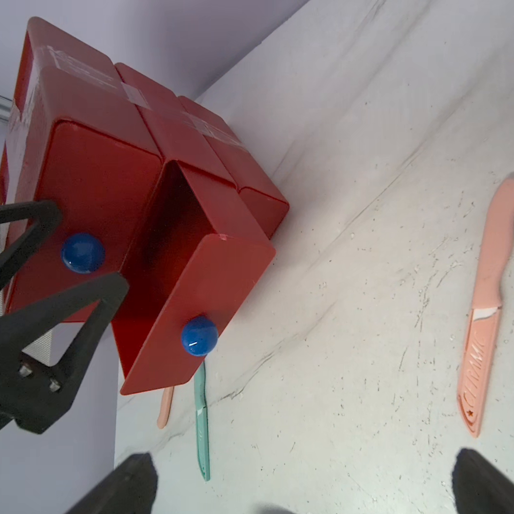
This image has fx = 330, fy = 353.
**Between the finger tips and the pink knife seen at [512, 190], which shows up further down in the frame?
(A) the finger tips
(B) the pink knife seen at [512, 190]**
(A)

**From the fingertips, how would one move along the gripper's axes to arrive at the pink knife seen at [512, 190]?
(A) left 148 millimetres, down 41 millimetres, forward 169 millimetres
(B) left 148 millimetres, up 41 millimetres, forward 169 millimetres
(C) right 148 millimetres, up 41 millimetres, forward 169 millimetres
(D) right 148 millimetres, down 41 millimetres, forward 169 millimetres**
(C)

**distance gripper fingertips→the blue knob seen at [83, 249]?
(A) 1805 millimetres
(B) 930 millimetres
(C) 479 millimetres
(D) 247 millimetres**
(D)

